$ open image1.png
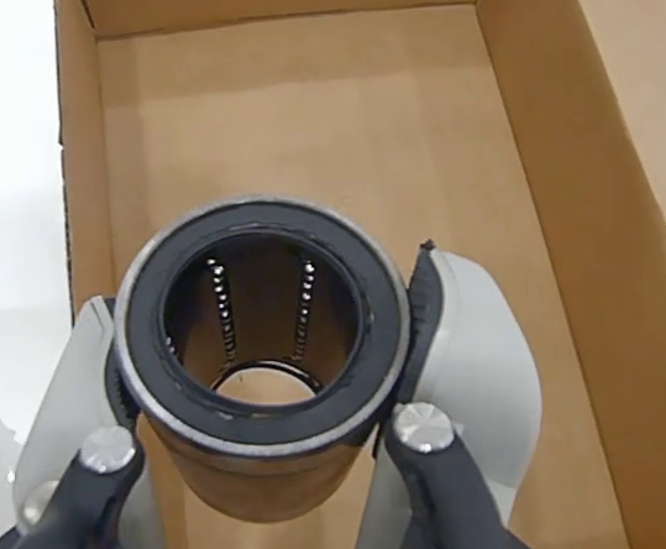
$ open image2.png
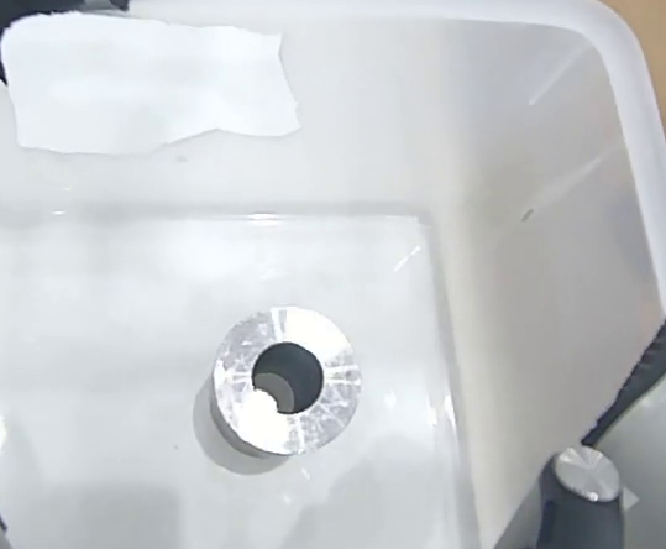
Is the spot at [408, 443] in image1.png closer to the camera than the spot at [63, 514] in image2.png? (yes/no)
yes

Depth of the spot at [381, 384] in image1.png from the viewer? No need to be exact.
about 4 in

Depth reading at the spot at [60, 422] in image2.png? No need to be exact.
about 7 in

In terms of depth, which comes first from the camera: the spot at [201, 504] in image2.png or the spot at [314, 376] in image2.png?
the spot at [314, 376] in image2.png

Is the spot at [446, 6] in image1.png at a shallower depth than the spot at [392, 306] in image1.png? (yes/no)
no

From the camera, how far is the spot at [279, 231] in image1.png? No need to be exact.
about 4 in

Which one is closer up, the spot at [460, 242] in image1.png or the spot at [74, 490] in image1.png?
the spot at [74, 490] in image1.png

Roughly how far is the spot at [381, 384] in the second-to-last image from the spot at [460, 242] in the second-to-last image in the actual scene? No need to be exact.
about 7 in

